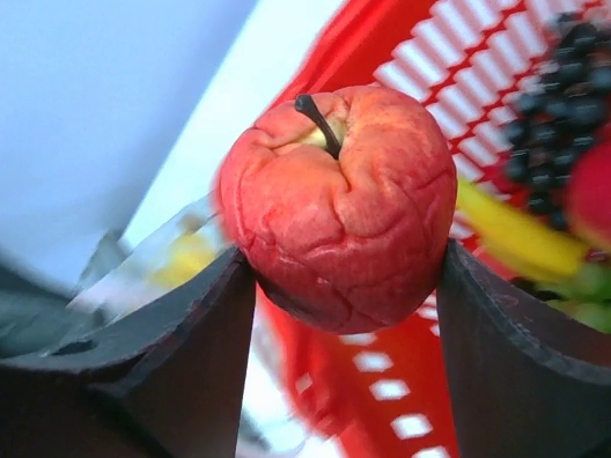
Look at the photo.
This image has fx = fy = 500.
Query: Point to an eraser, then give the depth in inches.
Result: I can't spot any eraser.
